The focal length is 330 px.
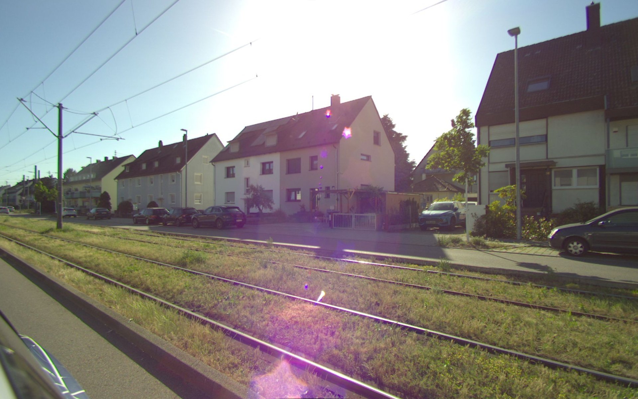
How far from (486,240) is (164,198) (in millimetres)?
44596

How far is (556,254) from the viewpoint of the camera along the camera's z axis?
10026 mm

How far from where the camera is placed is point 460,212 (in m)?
19.5

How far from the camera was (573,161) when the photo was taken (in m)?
17.6

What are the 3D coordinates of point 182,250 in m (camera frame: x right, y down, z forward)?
(-4.20, 1.62, 10.59)

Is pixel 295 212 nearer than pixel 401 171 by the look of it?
Yes

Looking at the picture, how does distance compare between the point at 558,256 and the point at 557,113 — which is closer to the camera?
the point at 558,256

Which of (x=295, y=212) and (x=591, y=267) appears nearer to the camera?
(x=591, y=267)

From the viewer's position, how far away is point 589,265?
806cm

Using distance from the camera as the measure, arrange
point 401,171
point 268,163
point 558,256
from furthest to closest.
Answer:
point 401,171
point 268,163
point 558,256

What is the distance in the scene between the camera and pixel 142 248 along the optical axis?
10703mm

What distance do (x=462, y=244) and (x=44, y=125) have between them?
22.2m

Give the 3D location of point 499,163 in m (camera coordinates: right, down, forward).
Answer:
(11.13, -2.03, 19.84)

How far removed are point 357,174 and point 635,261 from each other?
2150 cm

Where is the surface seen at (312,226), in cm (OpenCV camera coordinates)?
(-8, 189, 2278)

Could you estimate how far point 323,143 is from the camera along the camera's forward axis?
27.9 meters

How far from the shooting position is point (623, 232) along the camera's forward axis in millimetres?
9117

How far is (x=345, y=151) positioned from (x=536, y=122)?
13764 mm

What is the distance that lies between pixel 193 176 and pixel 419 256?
1635 inches

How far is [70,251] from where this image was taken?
10.3m

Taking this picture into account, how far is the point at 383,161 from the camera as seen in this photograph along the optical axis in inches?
1310

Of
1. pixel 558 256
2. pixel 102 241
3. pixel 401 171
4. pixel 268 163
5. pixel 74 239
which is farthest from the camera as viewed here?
pixel 401 171

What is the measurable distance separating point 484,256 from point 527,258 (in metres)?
1.12
